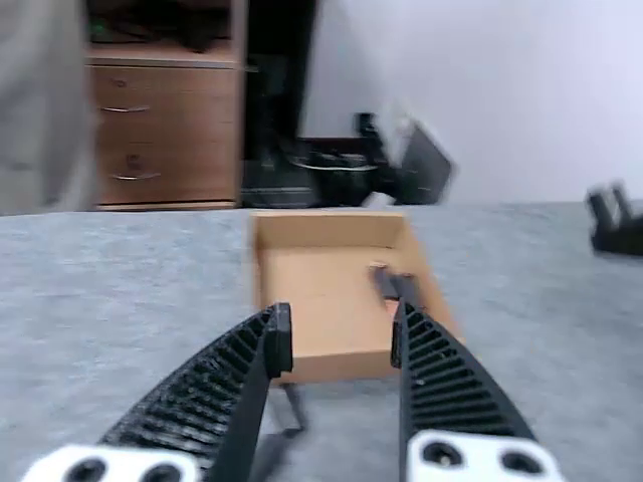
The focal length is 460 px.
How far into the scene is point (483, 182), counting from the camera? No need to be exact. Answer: 112 centimetres
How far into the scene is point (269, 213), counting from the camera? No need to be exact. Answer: 44 centimetres
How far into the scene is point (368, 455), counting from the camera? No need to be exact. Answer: 31 centimetres
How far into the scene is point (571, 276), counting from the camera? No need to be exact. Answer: 43 centimetres
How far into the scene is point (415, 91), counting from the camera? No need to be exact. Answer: 146 centimetres
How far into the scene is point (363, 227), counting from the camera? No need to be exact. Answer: 44 centimetres
